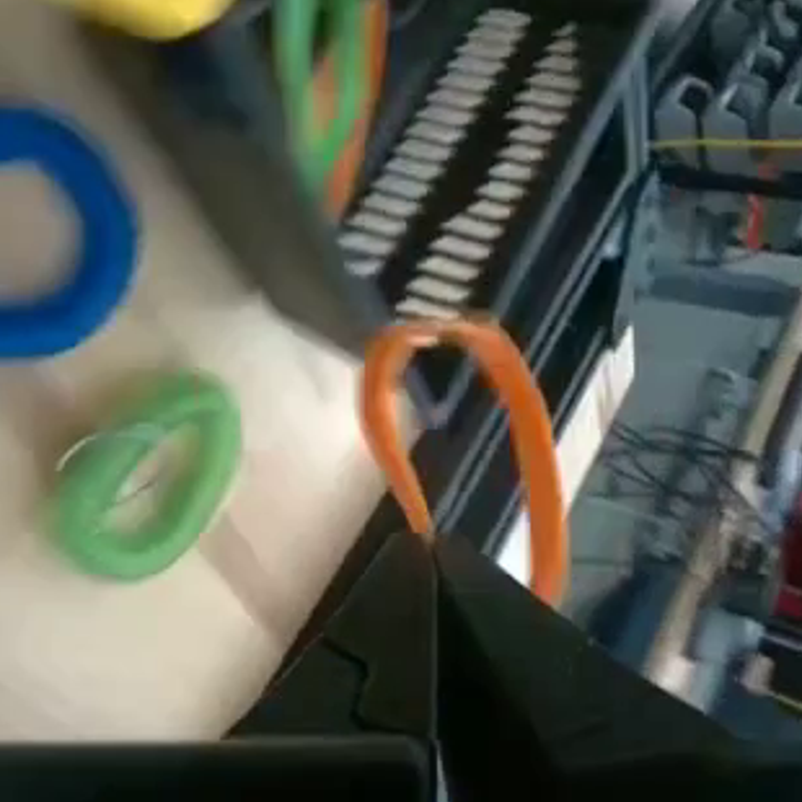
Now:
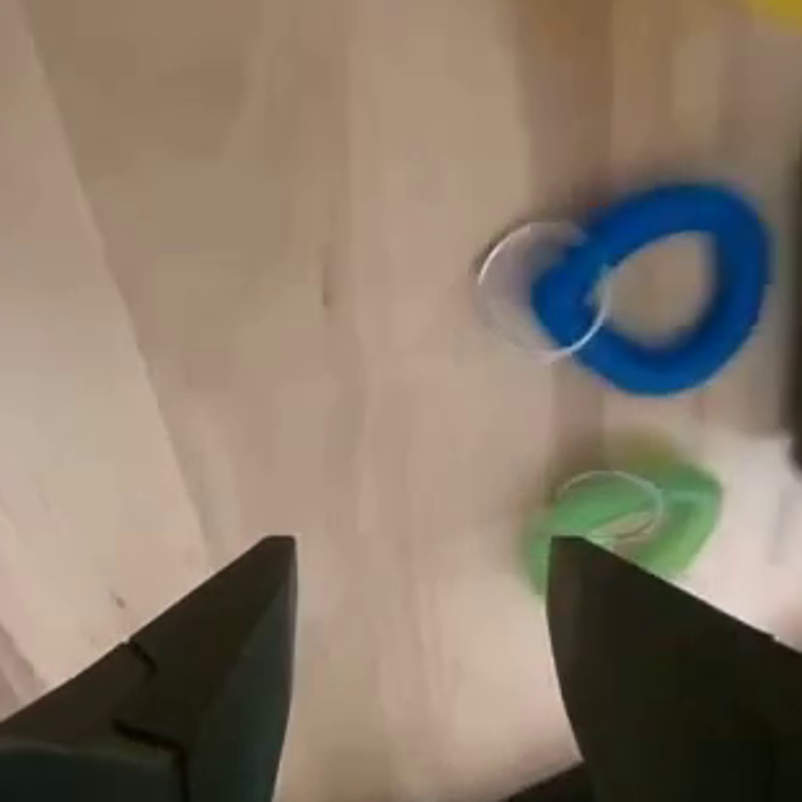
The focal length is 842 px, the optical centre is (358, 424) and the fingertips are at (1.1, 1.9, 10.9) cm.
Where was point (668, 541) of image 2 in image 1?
[209, 453]
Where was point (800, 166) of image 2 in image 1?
[75, 39]
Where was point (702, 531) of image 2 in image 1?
[233, 426]
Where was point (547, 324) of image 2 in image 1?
out of view
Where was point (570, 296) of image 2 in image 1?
out of view
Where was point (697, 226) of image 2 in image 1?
out of view
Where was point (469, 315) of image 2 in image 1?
out of view
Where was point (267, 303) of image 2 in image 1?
out of view
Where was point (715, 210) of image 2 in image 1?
[1, 133]
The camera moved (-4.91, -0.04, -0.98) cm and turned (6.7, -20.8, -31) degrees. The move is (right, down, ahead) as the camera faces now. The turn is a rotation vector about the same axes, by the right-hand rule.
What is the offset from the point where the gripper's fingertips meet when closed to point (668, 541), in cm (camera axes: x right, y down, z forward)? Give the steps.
Same point in image 1: (209, 453)
Lens distortion: small
Corrected for the turn = (209, 453) rotated by (-6.7, 20.8, 31) degrees = (483, 549)
Disparity in x = 483 - 668 = -185 px
Pixels from centre = 483 - 358 = 125 px
Depth = (focal length * move right - pixels from centre * move ahead) / disparity = (842 * (-4.91) - 125 * (-0.98)) / (-185) = (-4134.22 - (-122.5)) / (-185) = -4011.72 / (-185) = 21.7 cm
Right of the camera = (x - centre x) * depth / focal length = (668 - 358) * 21.7 / 842 = 8.0 cm
Down from the camera = (y - centre y) * depth / focal length = (541 - 424) * 21.7 / 842 = 3.0 cm
Offset = (right, down, depth) - fingertips = (8.0, 3.0, 21.7) - (1.1, 1.9, 10.9) = (6.9, 1.1, 10.8) cm
Would the fingertips close on that exact spot? no
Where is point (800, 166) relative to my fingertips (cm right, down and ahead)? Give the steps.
Same point in image 1: (75, 39)
Lens distortion: small
Corrected for the turn = (75, 39) rotated by (-6.7, 20.8, 31) degrees = (579, 147)
Disparity in x = 579 - 800 = -221 px
Pixels from centre = 579 - 358 = 221 px
Depth = (focal length * move right - pixels from centre * move ahead) / disparity = (842 * (-4.91) - 221 * (-0.98)) / (-221) = (-4134.22 - (-216.58)) / (-221) = -3917.64 / (-221) = 17.7 cm
Right of the camera = (x - centre x) * depth / focal length = (800 - 358) * 17.7 / 842 = 9.3 cm
Down from the camera = (y - centre y) * depth / focal length = (166 - 424) * 17.7 / 842 = -5.4 cm
Offset = (right, down, depth) - fingertips = (9.3, -5.4, 17.7) - (1.1, 1.9, 10.9) = (8.2, -7.3, 6.8) cm
Would the fingertips close on that exact spot? no
